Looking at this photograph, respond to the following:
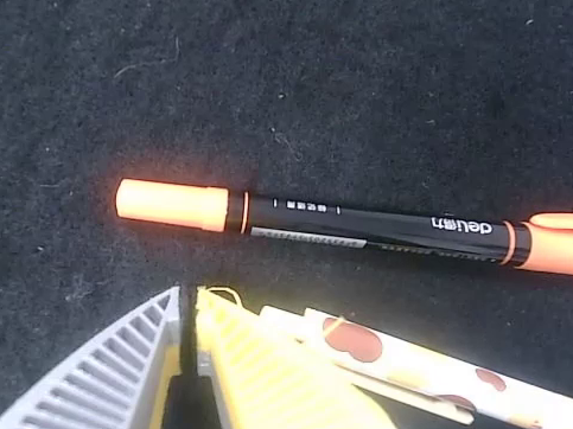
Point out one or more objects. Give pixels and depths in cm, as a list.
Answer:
- marker [354,225]: 15.3 cm

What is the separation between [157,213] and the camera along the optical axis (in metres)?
0.15

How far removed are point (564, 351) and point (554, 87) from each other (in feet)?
0.27

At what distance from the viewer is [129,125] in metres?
0.16

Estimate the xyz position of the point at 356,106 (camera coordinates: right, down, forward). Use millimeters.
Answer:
(21, -33, 166)

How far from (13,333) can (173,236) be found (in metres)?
0.05

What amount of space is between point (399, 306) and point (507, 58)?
0.08 metres

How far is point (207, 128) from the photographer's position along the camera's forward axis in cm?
16.3

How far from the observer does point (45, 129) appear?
0.16 metres

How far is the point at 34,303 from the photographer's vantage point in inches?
6.04

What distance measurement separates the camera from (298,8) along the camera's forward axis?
0.556 feet

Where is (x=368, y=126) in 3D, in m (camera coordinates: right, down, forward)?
(0.025, -0.027, 0.165)

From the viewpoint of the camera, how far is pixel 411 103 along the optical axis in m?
0.17

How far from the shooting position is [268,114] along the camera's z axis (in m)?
0.17
